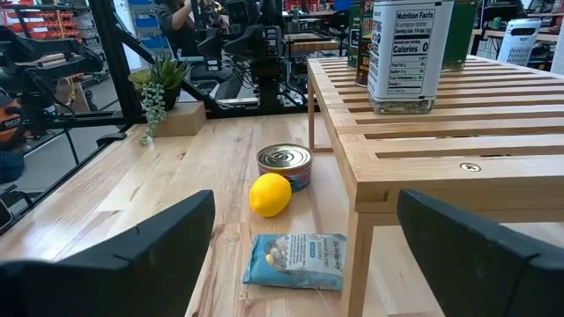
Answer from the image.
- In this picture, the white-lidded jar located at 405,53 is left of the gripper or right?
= right
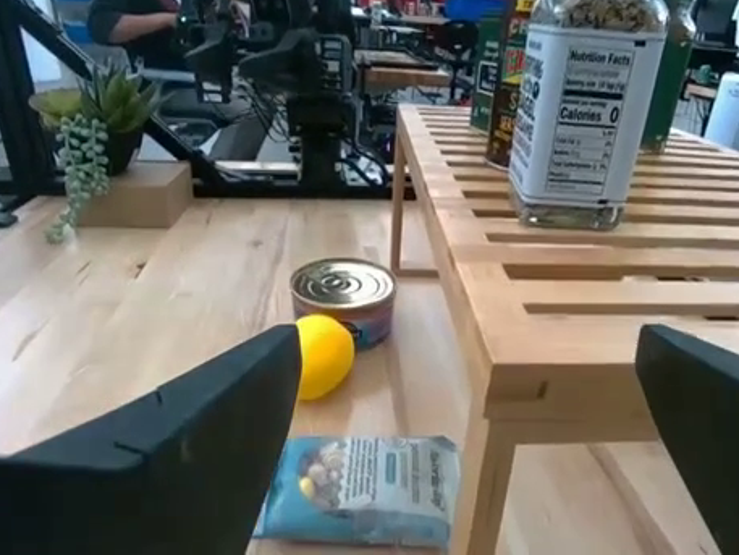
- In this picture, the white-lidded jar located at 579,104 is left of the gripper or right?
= right
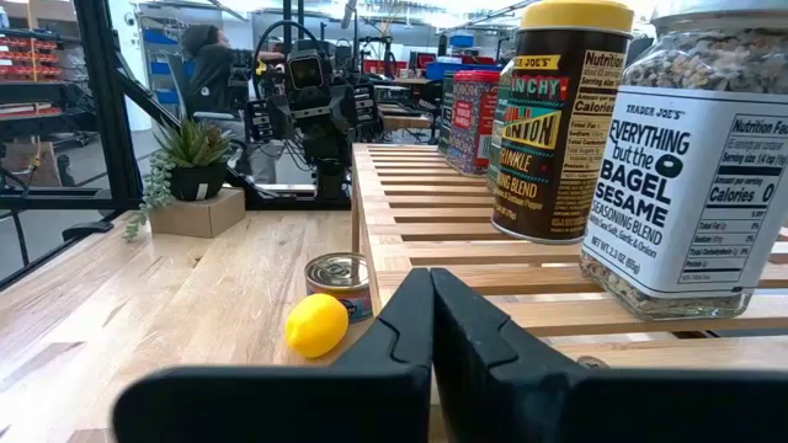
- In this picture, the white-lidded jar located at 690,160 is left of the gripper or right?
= right
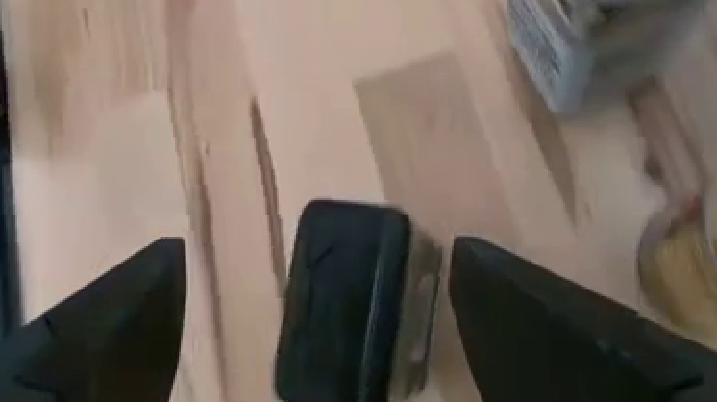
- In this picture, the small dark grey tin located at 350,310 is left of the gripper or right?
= right
